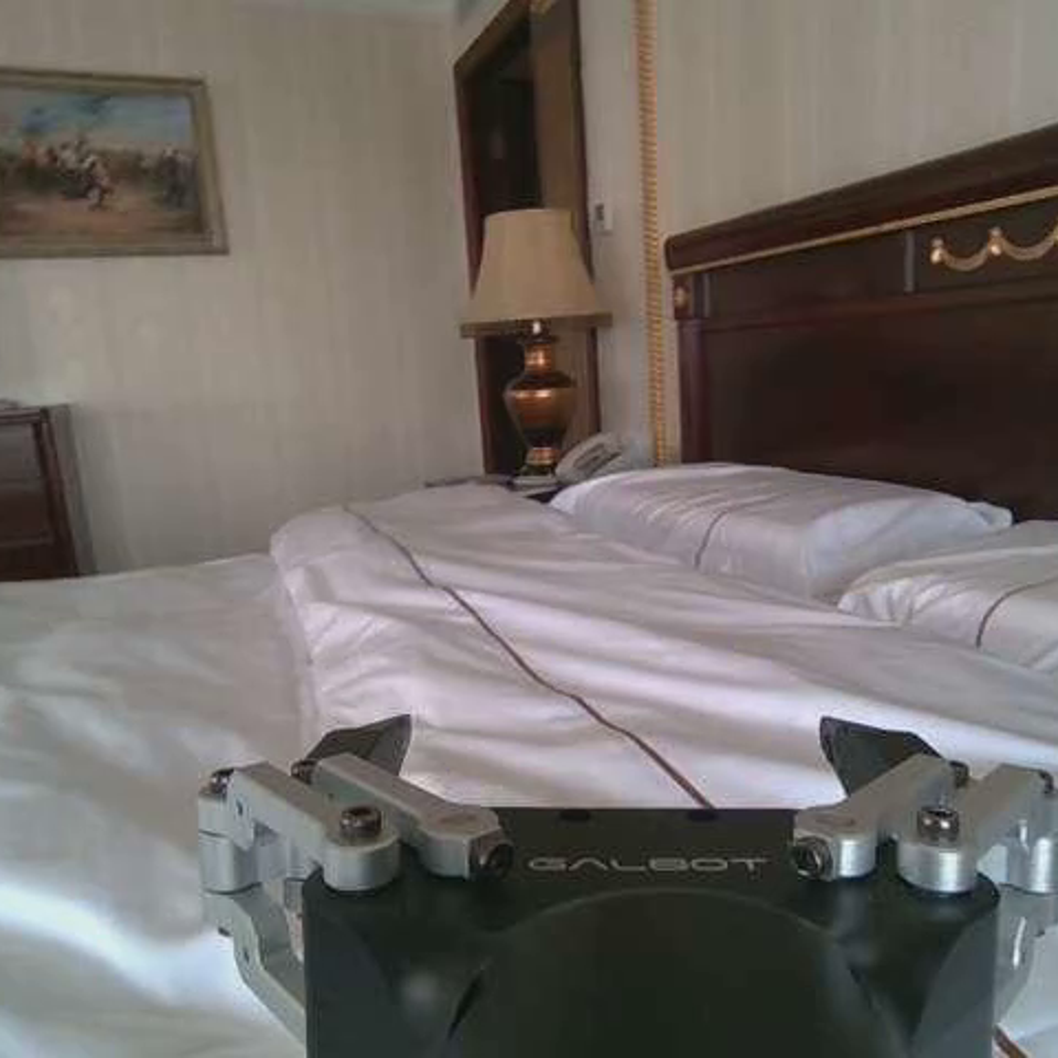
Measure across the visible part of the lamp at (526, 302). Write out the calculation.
True size ≈ 59.4 cm
Opposite edges: (492, 214), (571, 415)
Apparent size = √((571 − 492)² + (415 − 214)²) = 216 px
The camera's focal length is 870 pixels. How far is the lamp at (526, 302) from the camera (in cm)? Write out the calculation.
Distance = focal length × true size ÷ apparent size = 870 × 59.4 ÷ 216 = 239.2 cm
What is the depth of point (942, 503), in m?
1.325
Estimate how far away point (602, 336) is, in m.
2.592
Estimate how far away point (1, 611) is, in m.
1.218
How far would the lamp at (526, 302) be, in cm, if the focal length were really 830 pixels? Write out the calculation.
Distance = focal length × true size ÷ apparent size = 830 × 59.4 ÷ 216 = 228.2 cm
